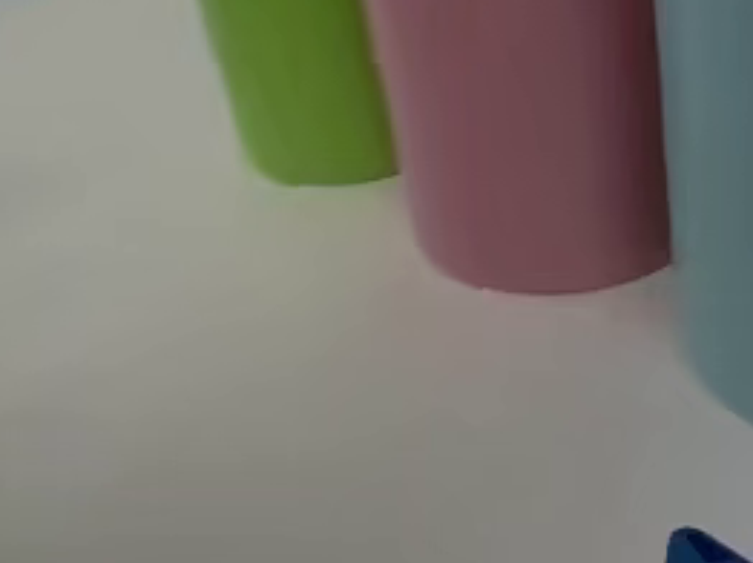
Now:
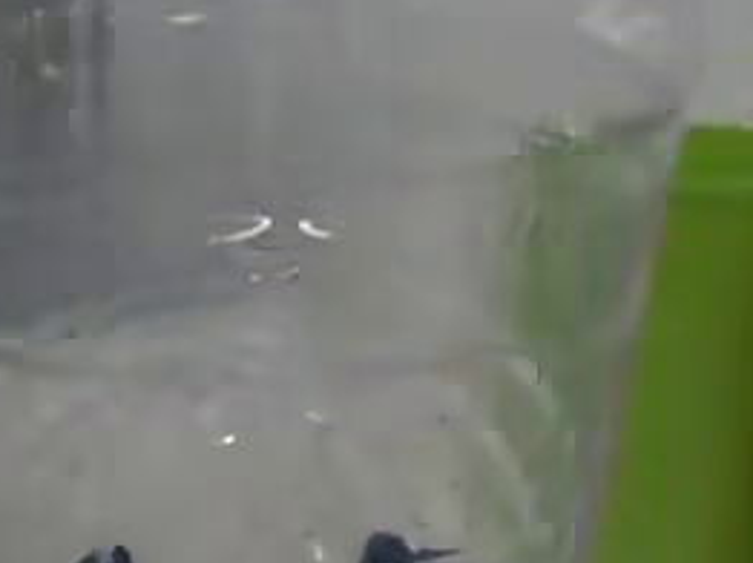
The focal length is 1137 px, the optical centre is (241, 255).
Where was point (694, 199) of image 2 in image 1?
out of view
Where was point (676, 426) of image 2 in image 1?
out of view
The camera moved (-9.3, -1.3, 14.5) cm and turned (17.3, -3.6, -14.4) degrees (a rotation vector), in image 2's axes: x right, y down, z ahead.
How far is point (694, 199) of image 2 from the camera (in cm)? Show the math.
Same point in image 1: out of view, so can't triangulate
Estimated depth ~ 41.4 cm
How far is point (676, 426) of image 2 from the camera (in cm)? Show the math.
Same point in image 1: out of view, so can't triangulate
Estimated depth ~ 44.4 cm
